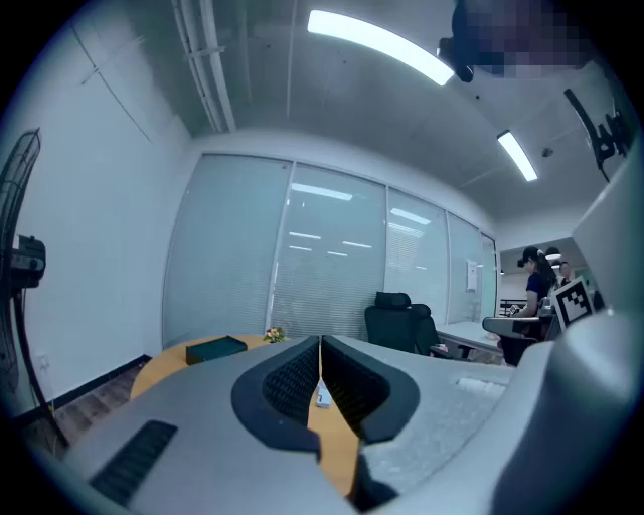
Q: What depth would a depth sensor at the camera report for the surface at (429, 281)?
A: The estimated depth of the surface at (429, 281) from the camera is 1.64 m.
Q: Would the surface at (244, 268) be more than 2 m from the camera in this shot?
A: No.
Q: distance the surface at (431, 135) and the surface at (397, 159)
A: Measured in 3D, the distance from the surface at (431, 135) to the surface at (397, 159) is 0.83 m.
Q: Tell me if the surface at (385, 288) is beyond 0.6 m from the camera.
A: Yes.
